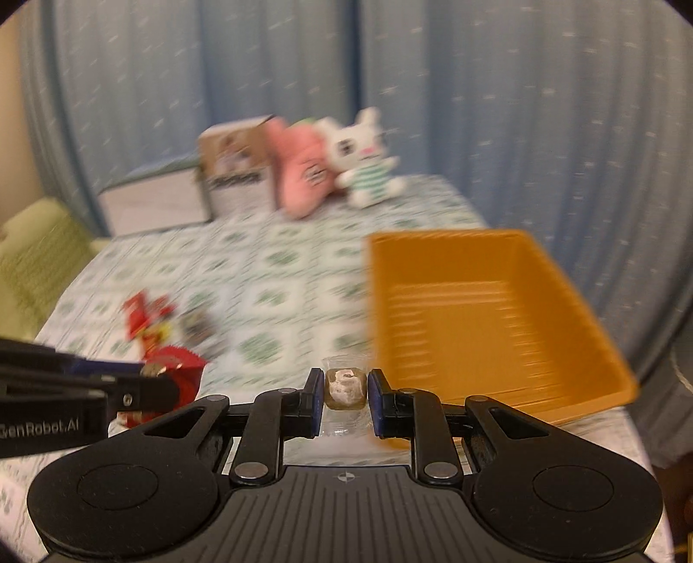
Estimate the camera's range to the surface at (234,178).

approximately 57.8 cm

Say which is nearer to the lens: the surface at (251,294) or the surface at (478,375).

the surface at (478,375)

Estimate how far from the lens the surface at (497,289) is.

approximately 38.3 cm

